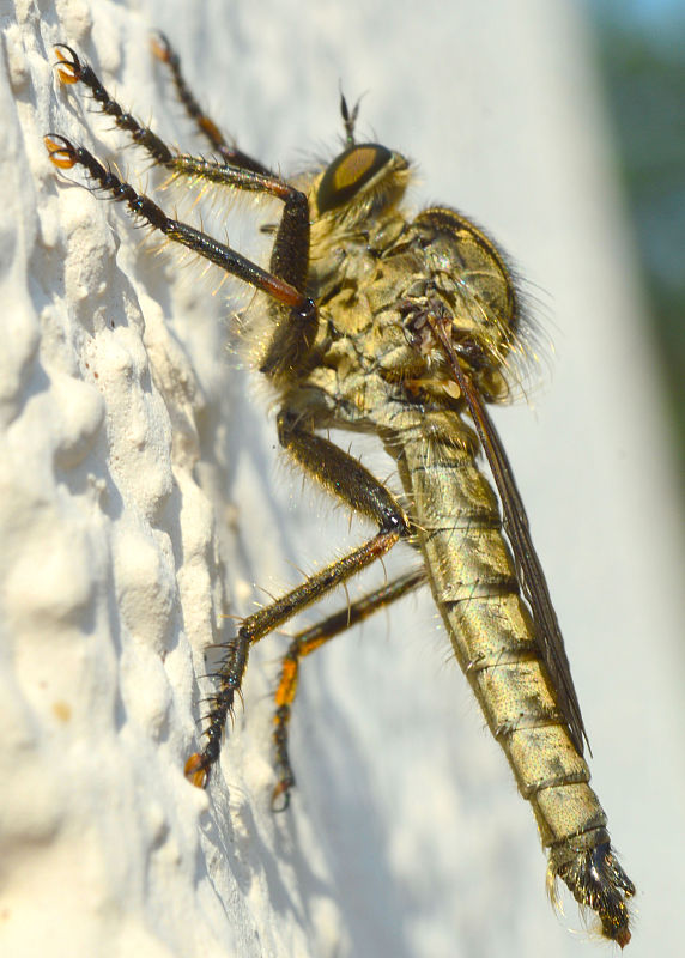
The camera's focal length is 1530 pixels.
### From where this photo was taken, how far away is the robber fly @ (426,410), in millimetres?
around 41 mm

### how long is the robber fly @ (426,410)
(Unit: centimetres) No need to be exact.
around 3 cm

